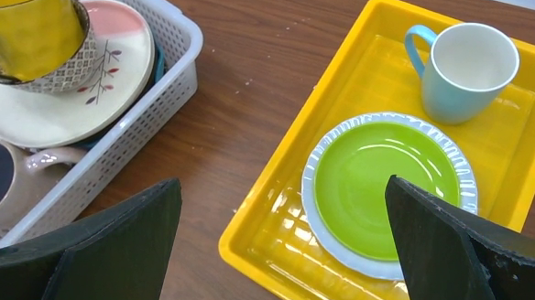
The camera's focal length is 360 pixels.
> What's the forward offset of the beige mug near 20,176 from the fingertips along the tool axis?
a. 32mm
b. 62mm
c. 227mm
d. 118mm
d
> fingertips to the blue mug near 473,63, forward component along the gripper's axis only?
a. 343mm
b. 113mm
c. 164mm
d. 237mm
d
> Compute the distance from the fingertips to the small patterned bowl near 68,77.
a. 47mm
b. 88mm
c. 318mm
d. 168mm
c
> How far left or right should I steer the arm to line up with the green plate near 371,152?
a. 99mm to the right
b. 99mm to the left
a
> what's the forward distance to the green plate from the fingertips along the gripper's axis
a. 173mm
b. 578mm
c. 317mm
a
